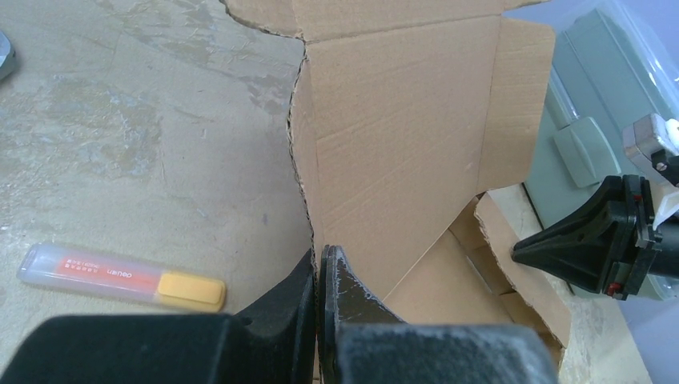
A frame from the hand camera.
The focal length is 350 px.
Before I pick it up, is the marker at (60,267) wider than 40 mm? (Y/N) N
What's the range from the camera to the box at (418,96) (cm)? It's roughly 21.1 cm from the lens.
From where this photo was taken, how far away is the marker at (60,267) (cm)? Close to 20.4 cm.
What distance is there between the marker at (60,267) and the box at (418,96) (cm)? ~24.0 cm
